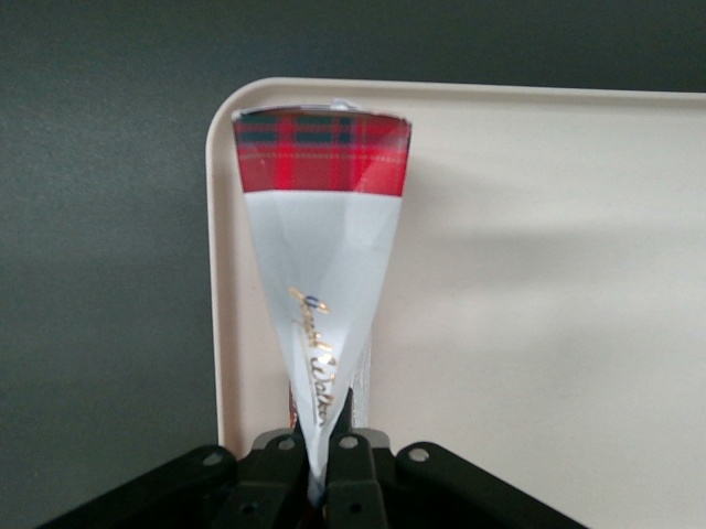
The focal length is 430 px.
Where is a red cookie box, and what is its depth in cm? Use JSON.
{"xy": [319, 252], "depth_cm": 11.6}
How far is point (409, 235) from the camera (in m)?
0.220
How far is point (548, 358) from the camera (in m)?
0.238
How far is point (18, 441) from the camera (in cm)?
21.9
